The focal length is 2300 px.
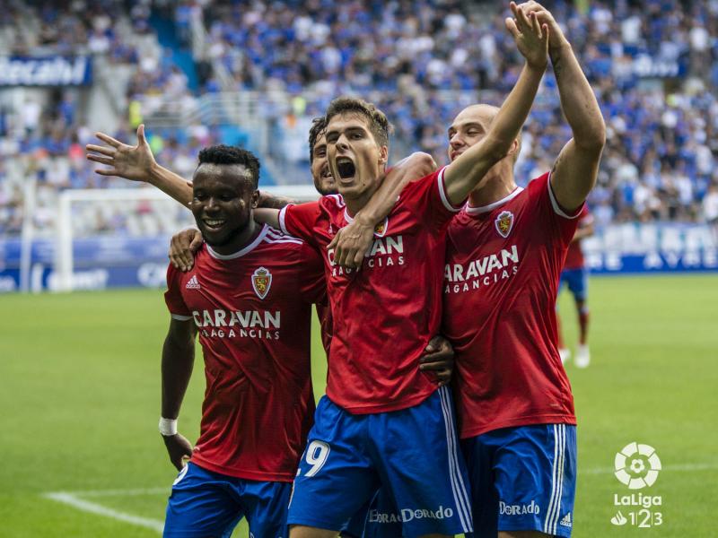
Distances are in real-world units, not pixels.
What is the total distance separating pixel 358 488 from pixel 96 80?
219ft

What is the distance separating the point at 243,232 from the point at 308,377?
27.1 inches

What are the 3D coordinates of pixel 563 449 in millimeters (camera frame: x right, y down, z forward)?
(814, 721, 9172)

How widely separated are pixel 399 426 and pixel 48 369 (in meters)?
22.0

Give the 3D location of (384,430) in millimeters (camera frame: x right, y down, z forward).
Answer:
(99, 630, 8937)

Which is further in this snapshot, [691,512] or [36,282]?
[36,282]

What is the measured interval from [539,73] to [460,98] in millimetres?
68486

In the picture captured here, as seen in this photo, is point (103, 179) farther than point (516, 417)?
Yes

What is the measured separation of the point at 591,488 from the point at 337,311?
24.2ft

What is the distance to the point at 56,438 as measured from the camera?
2114 cm

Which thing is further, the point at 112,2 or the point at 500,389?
the point at 112,2

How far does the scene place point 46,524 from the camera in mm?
15070

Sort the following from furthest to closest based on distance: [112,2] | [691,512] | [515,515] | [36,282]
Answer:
[112,2] > [36,282] > [691,512] > [515,515]

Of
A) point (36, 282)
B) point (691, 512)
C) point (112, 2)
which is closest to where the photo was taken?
point (691, 512)

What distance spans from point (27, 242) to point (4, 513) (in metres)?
43.5

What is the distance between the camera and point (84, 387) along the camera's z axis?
27.3 metres

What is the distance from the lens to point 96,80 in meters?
74.7

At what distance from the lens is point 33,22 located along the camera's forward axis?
77.6 metres

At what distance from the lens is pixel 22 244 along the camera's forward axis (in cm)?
5869

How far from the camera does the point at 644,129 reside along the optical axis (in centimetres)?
7925

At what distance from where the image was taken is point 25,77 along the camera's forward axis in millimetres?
73437

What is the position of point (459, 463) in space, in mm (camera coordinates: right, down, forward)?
(399, 775, 9172)

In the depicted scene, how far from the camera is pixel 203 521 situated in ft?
31.1
